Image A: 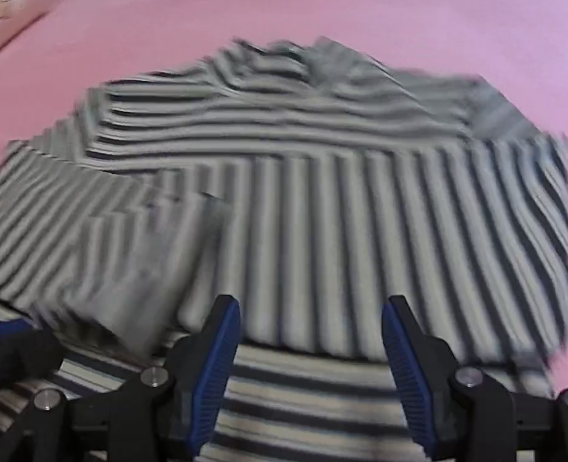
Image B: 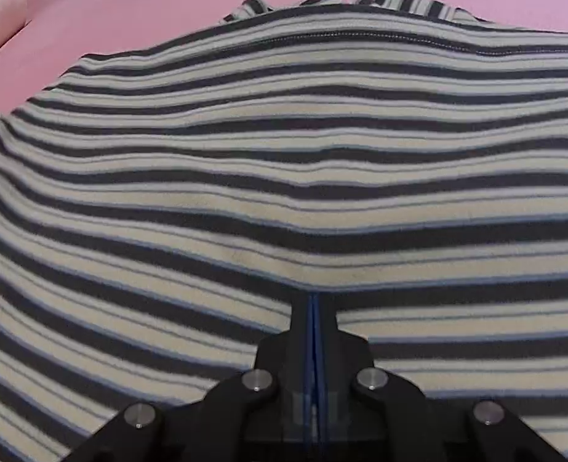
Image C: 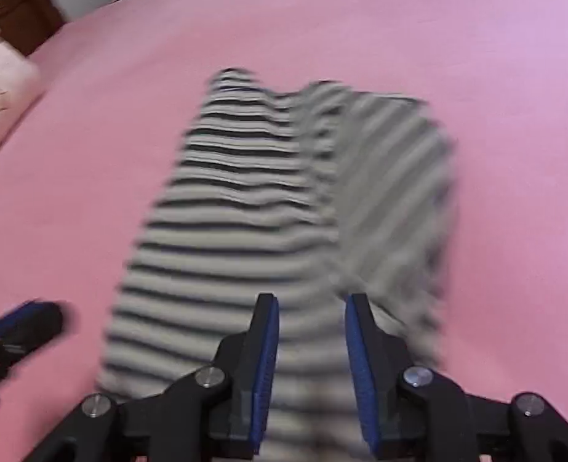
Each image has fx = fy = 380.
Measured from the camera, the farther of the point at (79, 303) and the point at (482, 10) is the point at (482, 10).
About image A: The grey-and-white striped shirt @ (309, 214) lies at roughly 230 mm from the camera.
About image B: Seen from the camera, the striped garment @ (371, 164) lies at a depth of 133 mm.
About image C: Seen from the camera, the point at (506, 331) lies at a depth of 164 mm.
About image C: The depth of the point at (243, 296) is 235 mm.
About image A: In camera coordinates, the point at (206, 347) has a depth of 97 mm.
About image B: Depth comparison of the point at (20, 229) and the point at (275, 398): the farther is the point at (20, 229).
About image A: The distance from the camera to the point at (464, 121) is 259 mm.
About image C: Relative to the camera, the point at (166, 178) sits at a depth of 344 mm.
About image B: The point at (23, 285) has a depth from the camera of 141 mm.
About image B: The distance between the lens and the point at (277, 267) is 122 mm.
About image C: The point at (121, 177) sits 388 mm from the camera.
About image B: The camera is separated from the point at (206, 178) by 148 mm.
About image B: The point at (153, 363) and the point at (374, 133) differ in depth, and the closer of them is the point at (153, 363).
